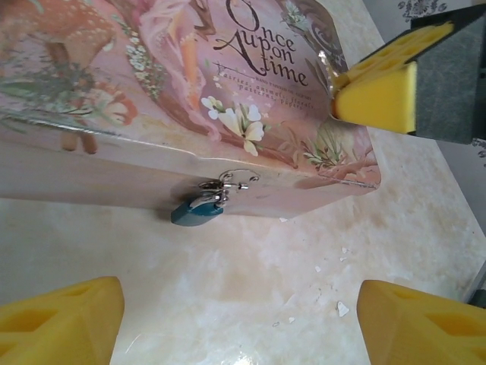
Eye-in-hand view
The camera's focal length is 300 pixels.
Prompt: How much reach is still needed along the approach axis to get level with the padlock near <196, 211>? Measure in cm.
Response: approximately 7.7 centimeters

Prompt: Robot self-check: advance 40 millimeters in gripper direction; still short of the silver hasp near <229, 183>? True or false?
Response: true

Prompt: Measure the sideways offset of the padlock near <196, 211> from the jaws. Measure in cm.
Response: left 2.5 centimeters

